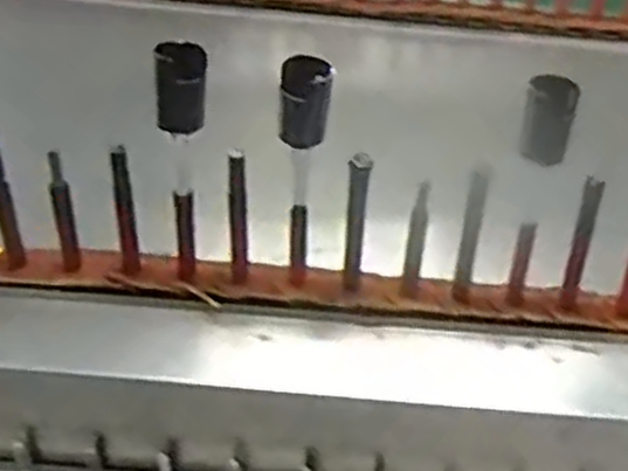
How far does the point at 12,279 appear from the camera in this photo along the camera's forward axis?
87.2 cm

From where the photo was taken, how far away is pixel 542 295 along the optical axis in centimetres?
80.8

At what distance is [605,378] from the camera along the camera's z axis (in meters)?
0.785

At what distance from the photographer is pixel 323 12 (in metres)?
1.396

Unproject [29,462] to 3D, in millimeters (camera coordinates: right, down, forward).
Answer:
(-258, 210, 872)

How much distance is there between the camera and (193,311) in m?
0.837

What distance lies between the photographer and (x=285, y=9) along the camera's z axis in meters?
1.396

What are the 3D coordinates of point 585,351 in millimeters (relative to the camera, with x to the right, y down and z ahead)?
(257, 108, 798)

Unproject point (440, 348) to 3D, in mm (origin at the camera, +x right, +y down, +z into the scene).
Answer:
(121, 105, 811)

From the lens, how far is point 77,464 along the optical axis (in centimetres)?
86.7

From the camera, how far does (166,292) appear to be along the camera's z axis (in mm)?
848

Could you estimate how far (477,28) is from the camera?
1.381 meters
